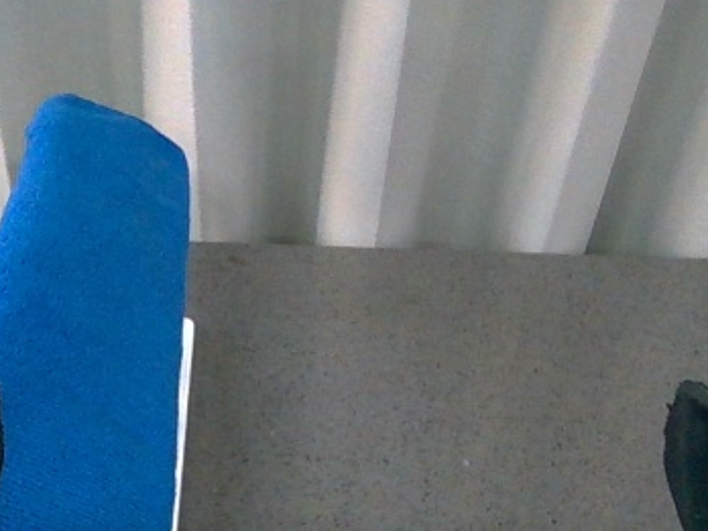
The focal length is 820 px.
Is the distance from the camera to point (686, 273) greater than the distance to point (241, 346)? yep
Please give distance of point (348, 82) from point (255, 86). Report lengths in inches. around 2.8 inches
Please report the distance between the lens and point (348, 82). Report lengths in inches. around 24.1 inches
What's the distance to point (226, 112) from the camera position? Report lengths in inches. around 24.0 inches
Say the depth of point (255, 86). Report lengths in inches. around 24.2 inches
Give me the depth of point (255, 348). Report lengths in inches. around 22.2 inches
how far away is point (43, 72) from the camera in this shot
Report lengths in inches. around 23.1 inches
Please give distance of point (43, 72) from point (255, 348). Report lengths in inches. around 10.4 inches
